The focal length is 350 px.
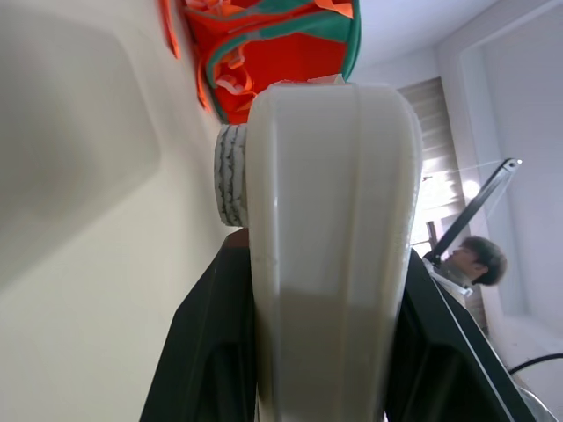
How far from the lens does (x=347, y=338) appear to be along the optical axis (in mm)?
59

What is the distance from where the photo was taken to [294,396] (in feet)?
0.206

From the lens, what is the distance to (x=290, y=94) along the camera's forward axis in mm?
60

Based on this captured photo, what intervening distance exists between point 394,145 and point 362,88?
0.040 ft

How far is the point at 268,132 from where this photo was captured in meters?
0.058

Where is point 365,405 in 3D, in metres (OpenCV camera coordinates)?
(0.015, 0.035, 0.062)

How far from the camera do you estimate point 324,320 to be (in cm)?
5.9

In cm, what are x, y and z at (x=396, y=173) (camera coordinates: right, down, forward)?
(1.8, -0.6, 5.6)

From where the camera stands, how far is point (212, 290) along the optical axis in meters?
0.064

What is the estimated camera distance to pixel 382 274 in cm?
5.7

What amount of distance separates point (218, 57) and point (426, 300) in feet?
1.393

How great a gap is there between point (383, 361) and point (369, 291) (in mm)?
14

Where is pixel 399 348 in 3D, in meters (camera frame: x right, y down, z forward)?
(0.021, 0.024, 0.060)

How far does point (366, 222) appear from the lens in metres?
0.056

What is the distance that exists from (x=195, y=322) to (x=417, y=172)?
4.4 centimetres

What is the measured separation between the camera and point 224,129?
7.4cm

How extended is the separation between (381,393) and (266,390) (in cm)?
2.1

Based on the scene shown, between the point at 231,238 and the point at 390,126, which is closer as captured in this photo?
the point at 390,126

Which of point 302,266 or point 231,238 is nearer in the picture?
point 302,266

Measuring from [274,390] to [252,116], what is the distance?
0.050 meters
